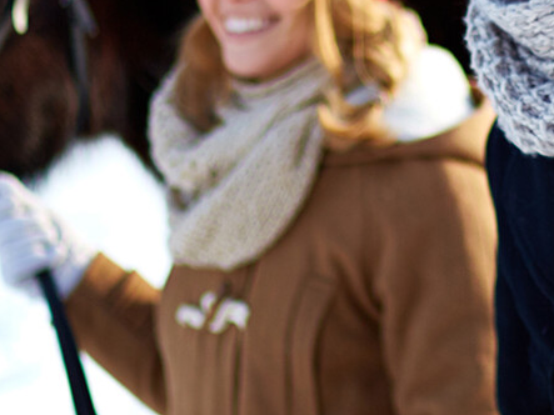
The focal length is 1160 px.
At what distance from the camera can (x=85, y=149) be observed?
332 cm

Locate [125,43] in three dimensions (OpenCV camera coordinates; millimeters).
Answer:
(-354, -409, 3080)

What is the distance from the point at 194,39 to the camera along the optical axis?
2498 mm

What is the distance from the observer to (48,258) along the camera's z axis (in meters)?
2.61

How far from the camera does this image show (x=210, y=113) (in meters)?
2.45

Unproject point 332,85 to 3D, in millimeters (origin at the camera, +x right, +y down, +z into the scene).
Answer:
(101, -217, 2119)

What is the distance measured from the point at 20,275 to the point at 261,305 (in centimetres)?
72

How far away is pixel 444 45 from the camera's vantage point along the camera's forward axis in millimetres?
2904

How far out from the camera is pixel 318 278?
201cm

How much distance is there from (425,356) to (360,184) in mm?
317

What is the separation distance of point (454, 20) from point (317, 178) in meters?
0.99

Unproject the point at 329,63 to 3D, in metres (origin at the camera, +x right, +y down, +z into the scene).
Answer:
(0.10, -0.26, 2.15)

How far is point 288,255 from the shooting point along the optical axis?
206 cm

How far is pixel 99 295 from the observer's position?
2630 millimetres

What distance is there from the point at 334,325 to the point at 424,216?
0.80ft

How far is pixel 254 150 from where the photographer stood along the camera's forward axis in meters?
2.11

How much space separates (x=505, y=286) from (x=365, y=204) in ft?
1.21
